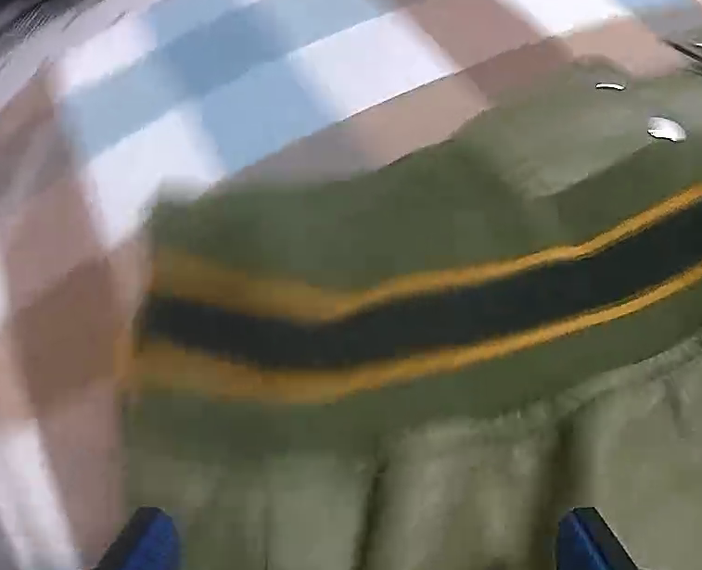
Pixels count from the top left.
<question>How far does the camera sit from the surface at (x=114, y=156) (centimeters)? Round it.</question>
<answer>Looks like 21 centimeters.</answer>
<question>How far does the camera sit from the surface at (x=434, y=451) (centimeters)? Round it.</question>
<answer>Looks like 13 centimeters.</answer>
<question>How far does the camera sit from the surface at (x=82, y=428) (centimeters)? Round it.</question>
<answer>Looks like 16 centimeters.</answer>
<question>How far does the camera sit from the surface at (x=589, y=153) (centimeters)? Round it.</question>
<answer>Looks like 16 centimeters.</answer>
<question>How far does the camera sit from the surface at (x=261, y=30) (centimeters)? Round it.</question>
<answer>Looks like 23 centimeters.</answer>
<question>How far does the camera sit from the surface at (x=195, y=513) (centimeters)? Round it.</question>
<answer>Looks like 13 centimeters.</answer>
